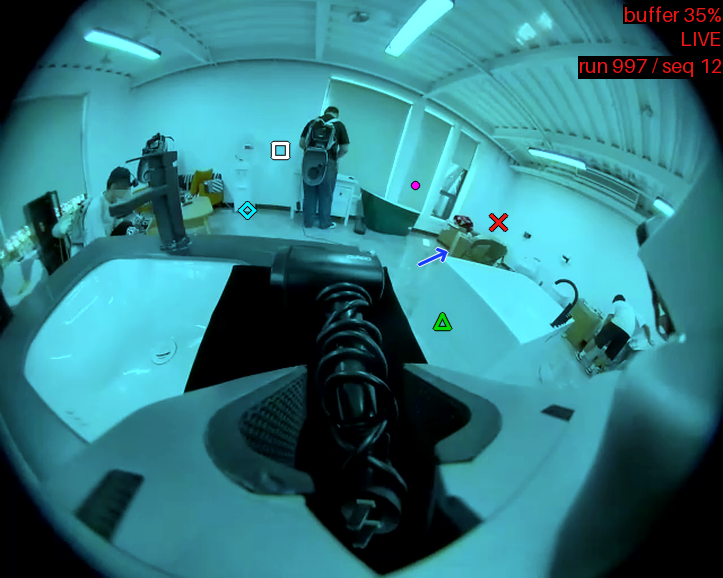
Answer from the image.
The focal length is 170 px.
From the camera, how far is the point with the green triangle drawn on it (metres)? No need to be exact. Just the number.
1.1
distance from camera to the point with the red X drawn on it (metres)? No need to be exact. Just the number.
4.0
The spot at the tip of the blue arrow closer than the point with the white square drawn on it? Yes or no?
No.
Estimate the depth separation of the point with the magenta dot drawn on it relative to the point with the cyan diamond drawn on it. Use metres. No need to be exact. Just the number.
0.8
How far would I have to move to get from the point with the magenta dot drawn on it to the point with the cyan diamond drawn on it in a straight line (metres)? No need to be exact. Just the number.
3.4
